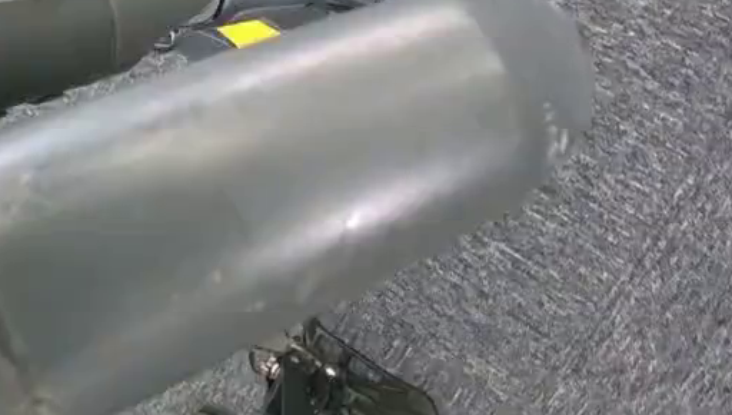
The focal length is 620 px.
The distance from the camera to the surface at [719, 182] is 16.4cm.
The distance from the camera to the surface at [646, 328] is 17.2cm.
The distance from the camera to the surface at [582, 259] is 17.5cm.
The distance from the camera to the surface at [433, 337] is 19.0cm.
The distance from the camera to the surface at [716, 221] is 16.5cm.
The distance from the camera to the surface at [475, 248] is 18.4cm.
